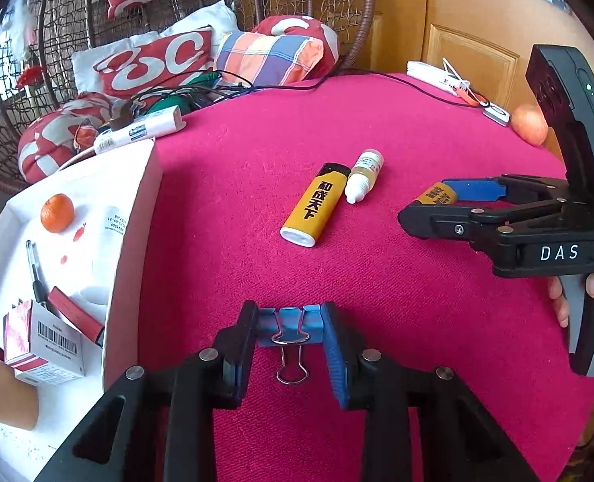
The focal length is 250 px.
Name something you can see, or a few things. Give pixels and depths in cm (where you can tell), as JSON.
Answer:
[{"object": "small dropper bottle", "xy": [364, 175], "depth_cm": 17.5}, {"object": "blue binder clip", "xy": [290, 326], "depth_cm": 10.9}, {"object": "apple", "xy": [529, 123]}, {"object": "white box", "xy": [130, 245], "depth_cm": 12.3}]

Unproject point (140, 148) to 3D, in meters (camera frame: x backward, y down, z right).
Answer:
(-0.187, -0.089, -0.145)

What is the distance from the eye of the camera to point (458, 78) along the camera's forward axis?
1.222 ft

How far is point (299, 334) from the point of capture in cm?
10.7

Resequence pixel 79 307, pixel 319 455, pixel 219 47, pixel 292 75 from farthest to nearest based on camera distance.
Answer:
pixel 219 47 > pixel 292 75 > pixel 79 307 > pixel 319 455

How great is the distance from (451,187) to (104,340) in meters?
0.249

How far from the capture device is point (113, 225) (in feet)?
0.407

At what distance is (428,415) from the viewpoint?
2.10 inches

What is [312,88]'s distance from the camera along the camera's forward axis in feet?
1.146

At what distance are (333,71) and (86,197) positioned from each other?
1.525 ft

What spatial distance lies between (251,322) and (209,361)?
29mm

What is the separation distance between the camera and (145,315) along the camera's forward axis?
125 millimetres

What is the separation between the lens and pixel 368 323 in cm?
12.4

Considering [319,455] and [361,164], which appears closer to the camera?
[319,455]

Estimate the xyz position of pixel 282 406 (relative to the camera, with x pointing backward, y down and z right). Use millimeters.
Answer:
(-98, 78, -6)

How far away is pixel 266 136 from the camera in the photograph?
0.817ft

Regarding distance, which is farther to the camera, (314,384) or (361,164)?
(361,164)

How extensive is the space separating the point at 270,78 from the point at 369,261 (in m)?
0.413
